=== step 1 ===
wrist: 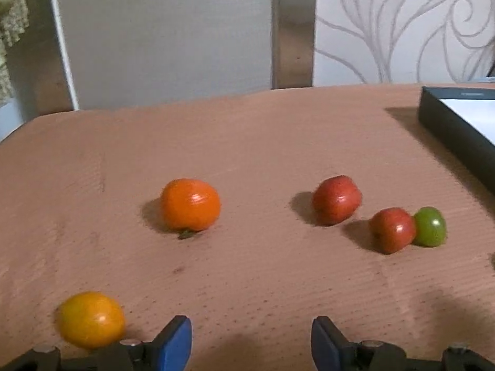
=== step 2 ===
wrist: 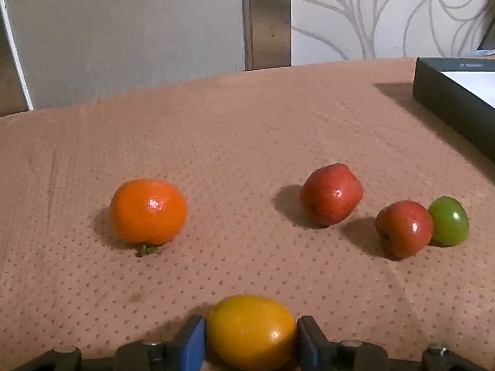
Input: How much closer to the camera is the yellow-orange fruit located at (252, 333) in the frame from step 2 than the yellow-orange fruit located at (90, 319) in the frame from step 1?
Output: 55mm
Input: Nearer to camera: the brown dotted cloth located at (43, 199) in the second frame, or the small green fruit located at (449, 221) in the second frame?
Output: The small green fruit
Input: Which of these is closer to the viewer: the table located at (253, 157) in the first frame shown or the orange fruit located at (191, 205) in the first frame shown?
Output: The orange fruit
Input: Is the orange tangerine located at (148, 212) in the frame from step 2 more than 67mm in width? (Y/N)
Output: N
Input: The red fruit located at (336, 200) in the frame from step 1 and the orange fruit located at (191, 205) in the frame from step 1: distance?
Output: About 98mm
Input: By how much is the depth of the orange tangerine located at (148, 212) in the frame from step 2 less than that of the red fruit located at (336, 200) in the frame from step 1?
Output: 68mm
